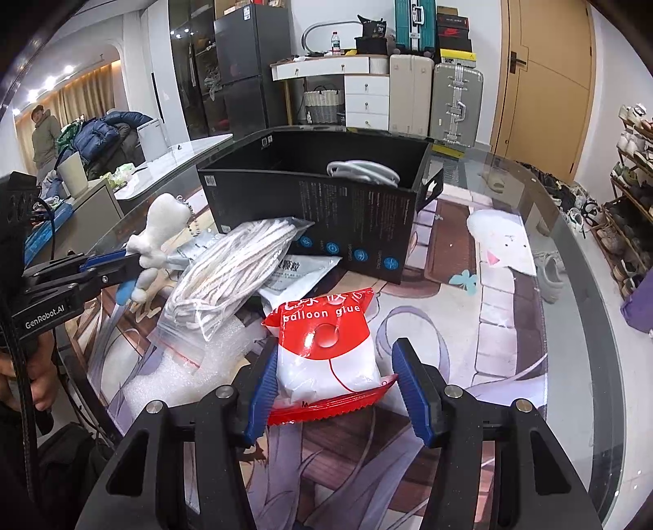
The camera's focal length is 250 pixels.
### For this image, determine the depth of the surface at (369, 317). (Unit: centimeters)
roughly 16.1 centimeters

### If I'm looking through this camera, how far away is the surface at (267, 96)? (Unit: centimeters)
roughly 168.7 centimeters

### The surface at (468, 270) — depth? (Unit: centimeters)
roughly 18.7 centimeters

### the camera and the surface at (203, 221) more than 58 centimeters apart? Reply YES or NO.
NO

